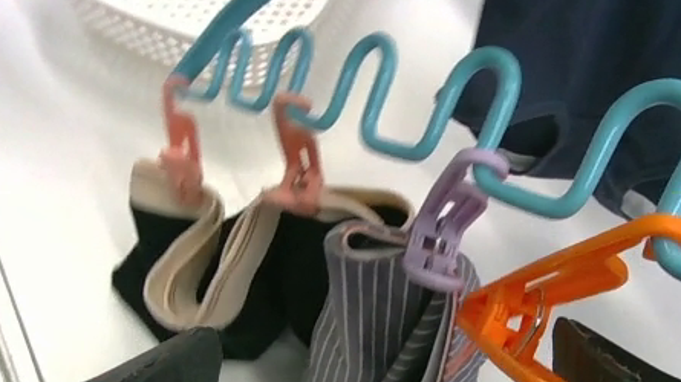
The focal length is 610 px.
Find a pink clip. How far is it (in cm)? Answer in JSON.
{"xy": [179, 159], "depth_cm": 30.4}
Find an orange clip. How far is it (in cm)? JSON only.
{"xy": [588, 269], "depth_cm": 12.3}
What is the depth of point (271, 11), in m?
0.55
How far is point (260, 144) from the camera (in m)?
0.50
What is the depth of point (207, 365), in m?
0.14
